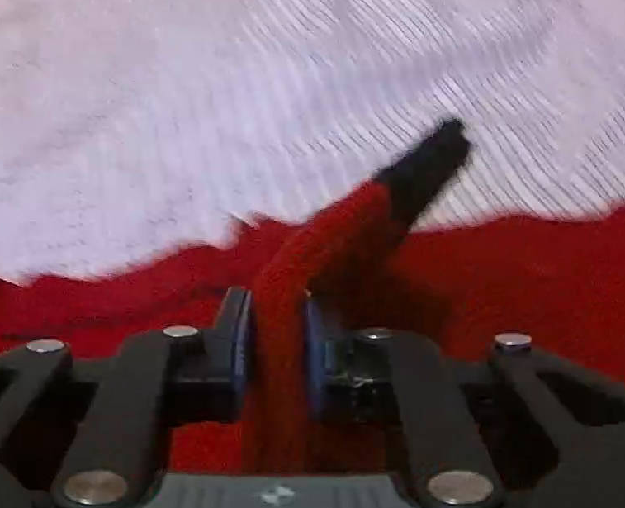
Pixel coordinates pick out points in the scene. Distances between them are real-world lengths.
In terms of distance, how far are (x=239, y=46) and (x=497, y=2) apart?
225 mm

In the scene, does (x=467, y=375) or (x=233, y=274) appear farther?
(x=233, y=274)

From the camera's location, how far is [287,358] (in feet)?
0.429

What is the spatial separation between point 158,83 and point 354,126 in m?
0.170

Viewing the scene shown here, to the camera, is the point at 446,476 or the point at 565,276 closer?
the point at 446,476

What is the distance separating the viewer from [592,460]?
0.219ft

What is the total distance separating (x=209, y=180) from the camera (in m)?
0.352

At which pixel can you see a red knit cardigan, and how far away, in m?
(529, 295), 0.249 m

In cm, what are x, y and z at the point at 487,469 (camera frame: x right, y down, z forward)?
(2.1, 2.6, 6.9)

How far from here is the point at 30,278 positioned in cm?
30.6

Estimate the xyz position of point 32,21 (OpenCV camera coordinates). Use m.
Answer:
(-0.329, -0.265, 0.634)

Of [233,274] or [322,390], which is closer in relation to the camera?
[322,390]

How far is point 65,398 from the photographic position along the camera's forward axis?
8.9 centimetres

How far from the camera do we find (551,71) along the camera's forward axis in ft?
1.310

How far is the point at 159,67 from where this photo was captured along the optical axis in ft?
1.562

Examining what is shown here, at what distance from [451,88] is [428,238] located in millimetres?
149

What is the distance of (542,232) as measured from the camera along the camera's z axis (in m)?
0.280

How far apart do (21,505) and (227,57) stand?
0.445 m
